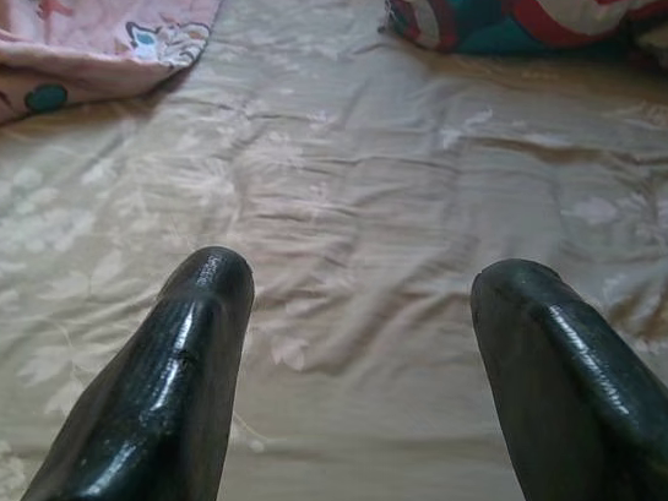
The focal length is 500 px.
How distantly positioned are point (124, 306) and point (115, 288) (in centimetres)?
2.4

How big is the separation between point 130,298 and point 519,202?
478 mm

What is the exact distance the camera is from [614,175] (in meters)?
0.708

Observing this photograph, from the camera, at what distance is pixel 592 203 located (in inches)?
25.97

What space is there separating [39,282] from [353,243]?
1.014ft

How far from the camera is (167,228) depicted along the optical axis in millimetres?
518

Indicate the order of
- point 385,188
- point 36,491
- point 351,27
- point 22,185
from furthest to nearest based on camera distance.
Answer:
point 351,27, point 385,188, point 22,185, point 36,491

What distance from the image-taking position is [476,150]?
711mm

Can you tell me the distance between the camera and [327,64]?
32.58 inches

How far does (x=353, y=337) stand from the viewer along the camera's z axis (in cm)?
45.3

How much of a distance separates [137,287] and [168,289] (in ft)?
1.329

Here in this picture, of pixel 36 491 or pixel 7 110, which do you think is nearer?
pixel 36 491

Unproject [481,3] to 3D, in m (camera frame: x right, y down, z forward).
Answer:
(0.247, -0.418, 0.833)

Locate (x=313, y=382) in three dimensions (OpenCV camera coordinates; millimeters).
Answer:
(-19, 112, 416)

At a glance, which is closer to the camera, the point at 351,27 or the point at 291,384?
the point at 291,384

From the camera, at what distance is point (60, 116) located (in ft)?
2.030

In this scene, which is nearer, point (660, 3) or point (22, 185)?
point (22, 185)

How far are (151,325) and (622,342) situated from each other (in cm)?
6.7

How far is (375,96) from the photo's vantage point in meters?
0.779

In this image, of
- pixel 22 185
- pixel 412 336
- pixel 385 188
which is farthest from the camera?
pixel 385 188

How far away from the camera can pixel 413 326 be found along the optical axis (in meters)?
0.472

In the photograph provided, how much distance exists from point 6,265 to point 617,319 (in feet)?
1.988

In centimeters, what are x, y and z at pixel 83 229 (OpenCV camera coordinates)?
(-25.7, -2.1, 49.9)
